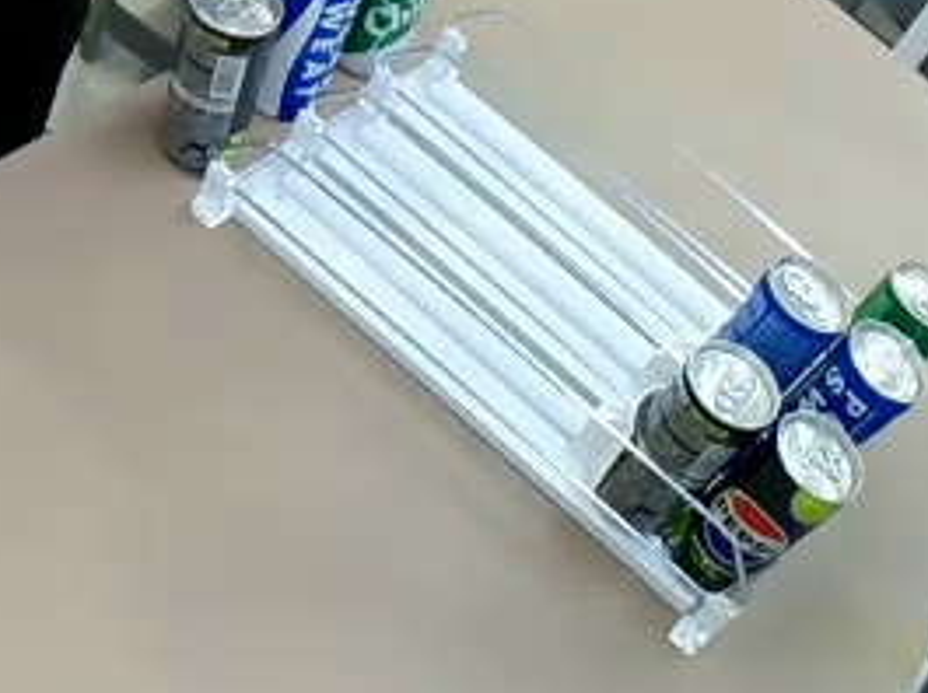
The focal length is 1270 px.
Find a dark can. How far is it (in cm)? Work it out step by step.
Position in the image: (716, 407)
Opposite edges: (649, 397), (723, 471)
Size in the image = √((723 - 649)² + (471 - 397)²) = 105 px
True size ≈ 5.3 cm
Distance from the camera = focal length · true size / size in the image = 1270 · 5.3 / 105 = 64.1 cm
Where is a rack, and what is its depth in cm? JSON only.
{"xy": [537, 292], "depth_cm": 76.4}
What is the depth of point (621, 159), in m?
0.872
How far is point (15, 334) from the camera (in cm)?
62.9
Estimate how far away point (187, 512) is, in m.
0.614
